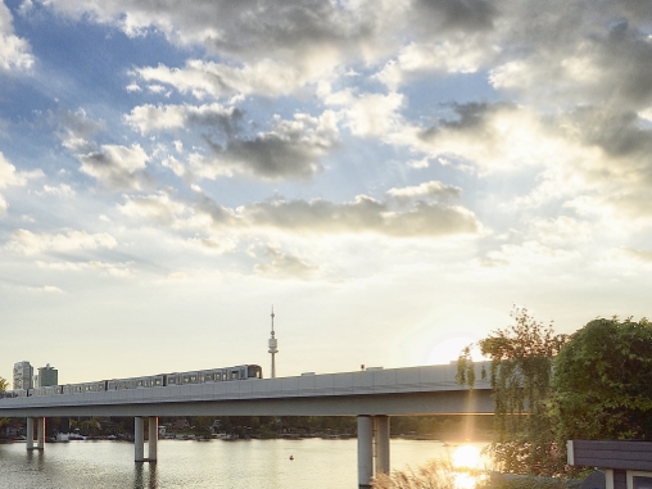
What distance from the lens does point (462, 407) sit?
51.1 metres

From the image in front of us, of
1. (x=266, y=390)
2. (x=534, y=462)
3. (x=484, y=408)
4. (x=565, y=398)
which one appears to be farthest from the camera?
(x=266, y=390)

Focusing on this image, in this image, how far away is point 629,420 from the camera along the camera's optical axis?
26.9 meters

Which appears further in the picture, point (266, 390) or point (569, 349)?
point (266, 390)

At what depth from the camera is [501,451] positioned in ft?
117

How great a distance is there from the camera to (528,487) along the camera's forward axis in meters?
26.4

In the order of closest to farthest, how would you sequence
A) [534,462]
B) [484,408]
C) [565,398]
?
1. [565,398]
2. [534,462]
3. [484,408]

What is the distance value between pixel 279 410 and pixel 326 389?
34.3 feet

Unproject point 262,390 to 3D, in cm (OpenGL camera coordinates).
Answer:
(-485, -1096, -6663)

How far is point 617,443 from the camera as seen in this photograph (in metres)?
22.7

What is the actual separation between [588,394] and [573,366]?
0.95 m

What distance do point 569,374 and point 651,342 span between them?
2.39m

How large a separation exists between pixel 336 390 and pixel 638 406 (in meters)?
33.1

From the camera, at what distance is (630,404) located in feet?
86.9

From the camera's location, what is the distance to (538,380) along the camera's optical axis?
120 feet

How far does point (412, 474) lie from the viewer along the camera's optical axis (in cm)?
2700

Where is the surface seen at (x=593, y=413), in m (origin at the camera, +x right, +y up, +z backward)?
(7.45, -4.82, -26.89)

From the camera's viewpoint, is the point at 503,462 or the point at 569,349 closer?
the point at 569,349

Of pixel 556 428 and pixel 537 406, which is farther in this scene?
pixel 537 406

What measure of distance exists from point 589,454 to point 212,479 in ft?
189

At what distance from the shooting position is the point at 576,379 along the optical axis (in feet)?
90.2

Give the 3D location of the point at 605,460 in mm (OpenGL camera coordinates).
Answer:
(6638, -5232, -22998)

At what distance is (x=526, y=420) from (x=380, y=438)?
25.0 meters
